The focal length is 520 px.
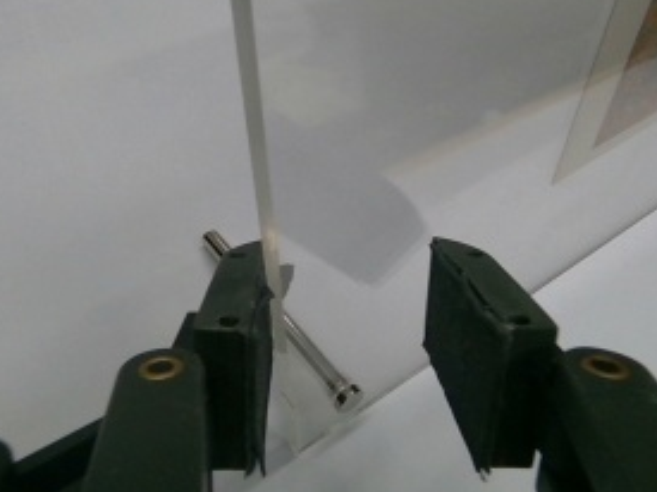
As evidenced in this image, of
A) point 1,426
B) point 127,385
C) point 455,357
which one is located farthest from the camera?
point 1,426

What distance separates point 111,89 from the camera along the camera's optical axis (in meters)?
0.199

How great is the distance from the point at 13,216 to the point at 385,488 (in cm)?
13.8

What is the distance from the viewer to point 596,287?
17.3 cm

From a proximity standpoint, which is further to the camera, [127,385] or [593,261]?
[593,261]

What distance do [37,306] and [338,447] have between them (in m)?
0.093

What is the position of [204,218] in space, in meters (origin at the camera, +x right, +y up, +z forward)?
(-0.041, 0.009, 0.169)

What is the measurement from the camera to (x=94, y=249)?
157mm

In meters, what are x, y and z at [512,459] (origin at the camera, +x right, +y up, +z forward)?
(0.028, -0.032, 0.079)

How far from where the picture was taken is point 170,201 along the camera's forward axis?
0.171m

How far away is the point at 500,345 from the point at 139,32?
211mm

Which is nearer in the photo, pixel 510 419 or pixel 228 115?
pixel 510 419

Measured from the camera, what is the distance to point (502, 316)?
0.251ft

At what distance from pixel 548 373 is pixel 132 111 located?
0.173m

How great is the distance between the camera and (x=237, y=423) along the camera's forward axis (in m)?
0.077

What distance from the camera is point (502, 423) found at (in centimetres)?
7.7

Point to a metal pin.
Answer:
[311,357]

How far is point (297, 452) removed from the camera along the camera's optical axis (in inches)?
4.86
